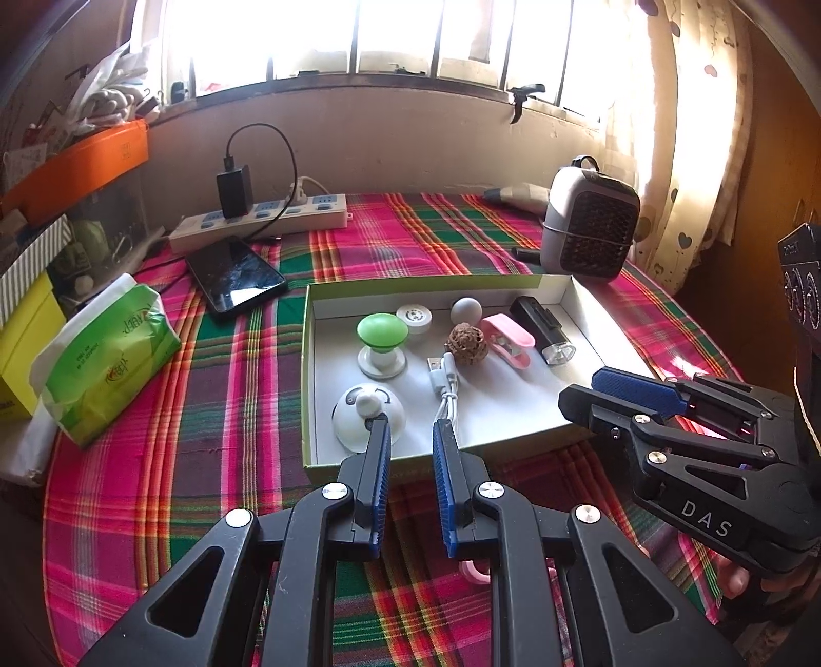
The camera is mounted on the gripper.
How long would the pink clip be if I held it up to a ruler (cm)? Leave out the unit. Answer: 4.6
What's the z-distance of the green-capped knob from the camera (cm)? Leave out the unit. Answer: 20.0
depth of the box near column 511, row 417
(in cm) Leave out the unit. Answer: 19.7
